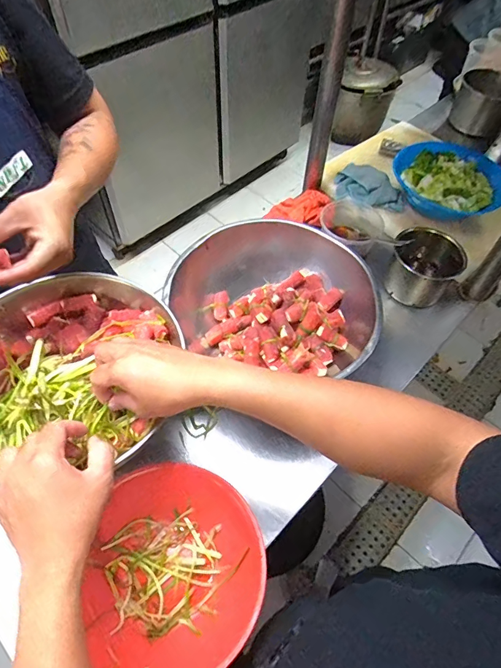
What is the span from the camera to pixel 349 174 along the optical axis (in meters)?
0.911

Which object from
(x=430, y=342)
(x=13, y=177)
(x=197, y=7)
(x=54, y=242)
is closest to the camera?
(x=54, y=242)

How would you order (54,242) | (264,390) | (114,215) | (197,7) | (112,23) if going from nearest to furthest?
(264,390) < (54,242) < (112,23) < (197,7) < (114,215)

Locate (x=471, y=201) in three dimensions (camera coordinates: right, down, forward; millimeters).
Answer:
(433, -259, 815)

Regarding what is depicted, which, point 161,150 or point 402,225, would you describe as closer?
point 402,225

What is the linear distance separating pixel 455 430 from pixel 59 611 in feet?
1.132

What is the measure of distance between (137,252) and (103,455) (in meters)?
1.785

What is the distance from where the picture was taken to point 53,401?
459 millimetres

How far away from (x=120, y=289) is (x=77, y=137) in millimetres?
233

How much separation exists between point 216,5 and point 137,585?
193.7 cm

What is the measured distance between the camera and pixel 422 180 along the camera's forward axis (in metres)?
0.890

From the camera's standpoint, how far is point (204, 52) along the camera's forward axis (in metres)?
1.707

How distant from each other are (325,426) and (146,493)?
0.925 feet

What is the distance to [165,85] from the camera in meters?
1.764

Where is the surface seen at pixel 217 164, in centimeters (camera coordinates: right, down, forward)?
(-16.8, -84.9, 209.0)

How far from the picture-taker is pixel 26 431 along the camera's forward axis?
0.440m

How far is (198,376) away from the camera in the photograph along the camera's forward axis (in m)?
0.407

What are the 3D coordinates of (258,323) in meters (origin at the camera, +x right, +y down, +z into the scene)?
(0.012, -0.017, 0.675)

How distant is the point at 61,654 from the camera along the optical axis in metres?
0.303

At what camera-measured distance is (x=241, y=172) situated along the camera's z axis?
85.78 inches

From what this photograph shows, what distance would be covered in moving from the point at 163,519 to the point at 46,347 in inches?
10.55

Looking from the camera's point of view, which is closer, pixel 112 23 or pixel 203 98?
pixel 112 23

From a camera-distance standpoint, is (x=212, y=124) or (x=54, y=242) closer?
(x=54, y=242)
